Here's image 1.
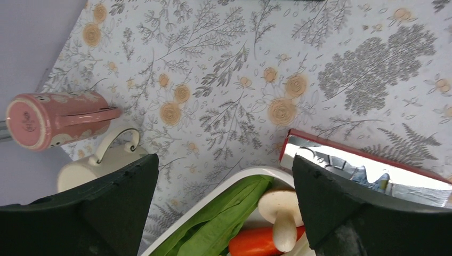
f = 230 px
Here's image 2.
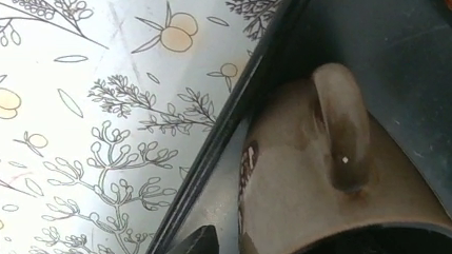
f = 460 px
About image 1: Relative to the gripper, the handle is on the left.
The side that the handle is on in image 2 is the right.
